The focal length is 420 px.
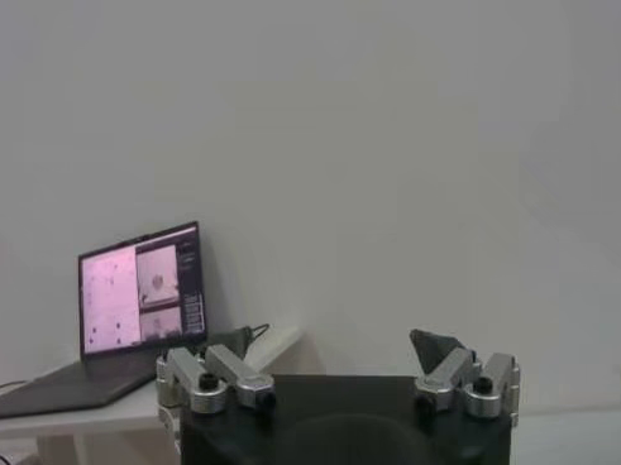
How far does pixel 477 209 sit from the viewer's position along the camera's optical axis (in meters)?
0.690

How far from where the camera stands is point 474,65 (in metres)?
0.683

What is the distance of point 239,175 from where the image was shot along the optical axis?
86.3 cm

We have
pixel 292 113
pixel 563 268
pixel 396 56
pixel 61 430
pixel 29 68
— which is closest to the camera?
pixel 61 430

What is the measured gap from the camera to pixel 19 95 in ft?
3.586

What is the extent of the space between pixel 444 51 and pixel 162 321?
0.754 metres

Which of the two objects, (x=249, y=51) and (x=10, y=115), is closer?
(x=249, y=51)

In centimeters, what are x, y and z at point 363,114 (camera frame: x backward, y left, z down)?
(-75.9, -9.7, -21.6)

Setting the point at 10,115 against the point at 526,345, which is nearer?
the point at 526,345

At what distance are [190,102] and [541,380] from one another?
855mm

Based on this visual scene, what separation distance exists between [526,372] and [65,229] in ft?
3.531

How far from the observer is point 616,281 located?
61.8cm

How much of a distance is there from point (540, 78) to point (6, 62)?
1.269 m

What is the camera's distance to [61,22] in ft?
3.381

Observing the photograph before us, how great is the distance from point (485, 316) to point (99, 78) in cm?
99.3

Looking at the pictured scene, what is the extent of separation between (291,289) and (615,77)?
640mm

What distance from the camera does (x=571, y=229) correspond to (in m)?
0.639

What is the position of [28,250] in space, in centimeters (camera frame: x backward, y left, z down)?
(-111.1, 75.0, 4.9)

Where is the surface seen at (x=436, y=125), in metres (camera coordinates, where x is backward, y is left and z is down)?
(-0.710, -0.217, -0.183)

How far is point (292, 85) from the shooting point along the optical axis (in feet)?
2.661

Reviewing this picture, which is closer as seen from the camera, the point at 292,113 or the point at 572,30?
the point at 572,30

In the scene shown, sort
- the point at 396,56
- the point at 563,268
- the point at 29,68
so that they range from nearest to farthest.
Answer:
the point at 563,268
the point at 396,56
the point at 29,68

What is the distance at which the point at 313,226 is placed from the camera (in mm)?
804
